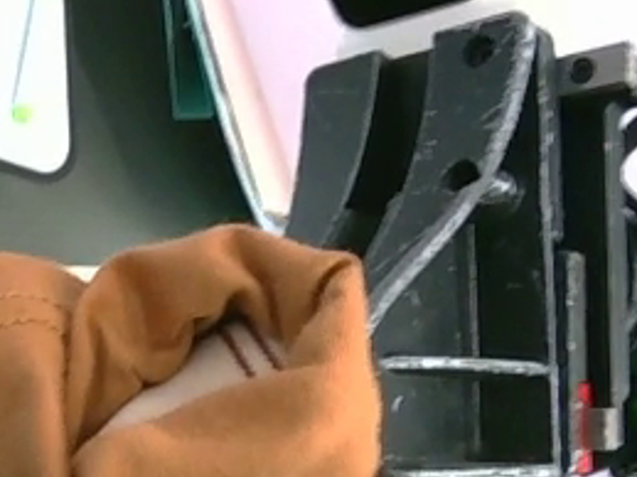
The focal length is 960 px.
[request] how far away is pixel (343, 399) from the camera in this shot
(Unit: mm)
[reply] Around 121 mm.
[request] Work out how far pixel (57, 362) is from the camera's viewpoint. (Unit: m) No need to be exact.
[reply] Close to 0.12 m.
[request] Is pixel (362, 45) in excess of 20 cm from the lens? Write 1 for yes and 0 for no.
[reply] 1
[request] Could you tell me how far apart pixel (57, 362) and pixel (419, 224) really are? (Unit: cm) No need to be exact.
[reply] They're about 10 cm apart.
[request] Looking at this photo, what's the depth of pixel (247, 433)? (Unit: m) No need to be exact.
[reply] Close to 0.12 m.
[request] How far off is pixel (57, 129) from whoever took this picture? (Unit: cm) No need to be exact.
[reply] Maybe 46 cm.
